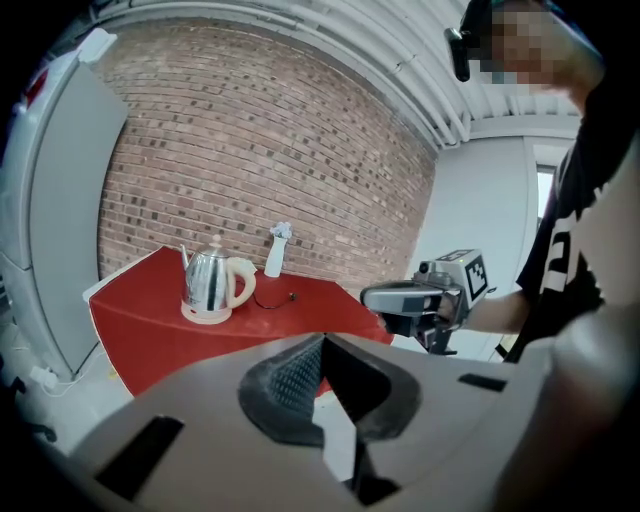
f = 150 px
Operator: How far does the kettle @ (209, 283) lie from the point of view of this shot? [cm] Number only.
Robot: 34.2
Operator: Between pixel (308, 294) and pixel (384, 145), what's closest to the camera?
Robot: pixel (308, 294)
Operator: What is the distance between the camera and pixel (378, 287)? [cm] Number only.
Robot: 19.5
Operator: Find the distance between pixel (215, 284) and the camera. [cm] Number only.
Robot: 35.2
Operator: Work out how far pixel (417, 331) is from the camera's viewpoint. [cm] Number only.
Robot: 19.9
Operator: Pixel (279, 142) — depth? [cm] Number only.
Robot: 78.6
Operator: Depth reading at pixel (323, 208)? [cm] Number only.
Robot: 102.0
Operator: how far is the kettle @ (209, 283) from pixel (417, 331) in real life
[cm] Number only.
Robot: 47.0
